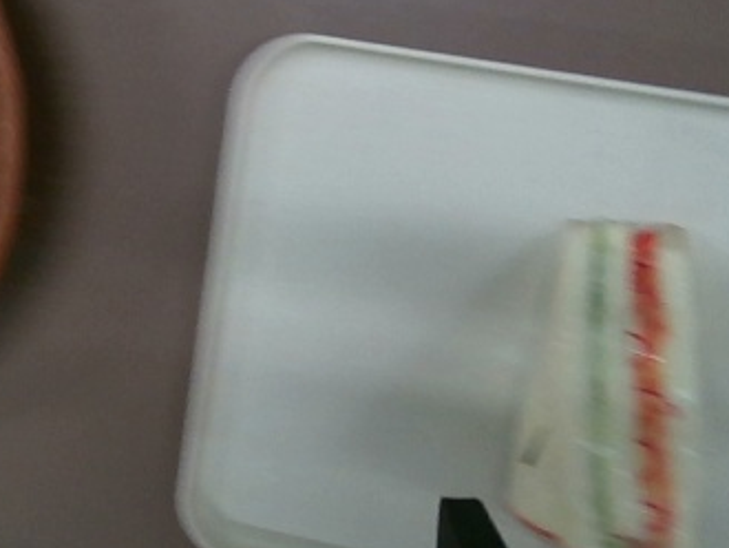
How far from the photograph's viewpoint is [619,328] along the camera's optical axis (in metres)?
0.349

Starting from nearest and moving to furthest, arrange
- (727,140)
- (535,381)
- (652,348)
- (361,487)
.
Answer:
(652,348) < (727,140) < (535,381) < (361,487)

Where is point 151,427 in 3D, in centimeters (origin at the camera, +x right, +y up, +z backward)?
(-11.0, -7.9, -43.6)

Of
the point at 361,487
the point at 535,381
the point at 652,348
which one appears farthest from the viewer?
the point at 361,487

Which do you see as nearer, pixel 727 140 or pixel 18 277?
pixel 727 140

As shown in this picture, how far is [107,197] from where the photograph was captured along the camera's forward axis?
407 millimetres

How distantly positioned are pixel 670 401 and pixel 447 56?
16.6 cm

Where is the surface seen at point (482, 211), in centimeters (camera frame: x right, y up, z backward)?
(5.2, 2.9, -39.4)

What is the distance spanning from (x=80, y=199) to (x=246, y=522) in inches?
7.29

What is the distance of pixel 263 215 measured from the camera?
0.401 metres

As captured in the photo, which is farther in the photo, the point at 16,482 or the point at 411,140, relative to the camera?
the point at 16,482

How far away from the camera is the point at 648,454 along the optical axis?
12.74 inches

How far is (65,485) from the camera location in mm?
448

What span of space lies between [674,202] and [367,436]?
0.176 meters

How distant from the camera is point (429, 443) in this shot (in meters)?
0.424

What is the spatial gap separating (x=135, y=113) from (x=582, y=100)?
0.202 meters

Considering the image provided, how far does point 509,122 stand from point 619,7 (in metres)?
0.065

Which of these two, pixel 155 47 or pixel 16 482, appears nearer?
pixel 155 47

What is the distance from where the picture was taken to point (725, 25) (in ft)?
1.210

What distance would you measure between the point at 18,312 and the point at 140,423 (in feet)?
0.279

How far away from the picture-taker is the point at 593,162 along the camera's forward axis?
1.263ft

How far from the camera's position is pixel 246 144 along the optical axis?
39.3 centimetres

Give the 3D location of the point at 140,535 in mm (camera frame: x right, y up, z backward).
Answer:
(-120, -139, -452)
